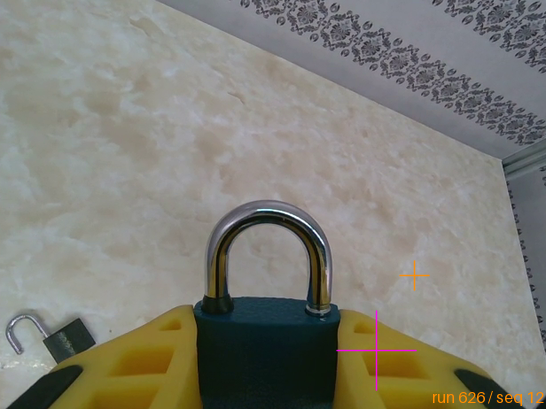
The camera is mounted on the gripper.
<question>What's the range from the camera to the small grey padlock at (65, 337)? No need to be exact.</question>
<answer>0.29 metres</answer>
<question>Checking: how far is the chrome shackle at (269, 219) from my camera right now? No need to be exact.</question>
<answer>0.08 metres</answer>
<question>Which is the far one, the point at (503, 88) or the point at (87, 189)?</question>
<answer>the point at (503, 88)</answer>
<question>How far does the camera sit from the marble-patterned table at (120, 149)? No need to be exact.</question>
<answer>0.39 metres</answer>
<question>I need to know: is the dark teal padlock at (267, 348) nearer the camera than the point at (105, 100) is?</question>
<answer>yes</answer>
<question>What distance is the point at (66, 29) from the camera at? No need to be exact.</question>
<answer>0.41 metres</answer>
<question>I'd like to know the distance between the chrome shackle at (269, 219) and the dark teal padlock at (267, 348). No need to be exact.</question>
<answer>0.03 metres</answer>
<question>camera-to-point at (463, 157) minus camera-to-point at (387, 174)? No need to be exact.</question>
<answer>0.12 metres</answer>
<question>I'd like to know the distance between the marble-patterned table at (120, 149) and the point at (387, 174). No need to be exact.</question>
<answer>0.41 metres</answer>
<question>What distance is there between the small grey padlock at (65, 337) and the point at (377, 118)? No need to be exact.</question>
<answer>0.56 metres</answer>
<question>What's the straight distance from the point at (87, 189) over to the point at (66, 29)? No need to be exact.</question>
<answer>0.21 metres</answer>
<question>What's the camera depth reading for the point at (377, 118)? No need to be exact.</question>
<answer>0.62 metres</answer>
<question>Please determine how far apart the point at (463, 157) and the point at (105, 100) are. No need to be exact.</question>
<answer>0.64 metres</answer>
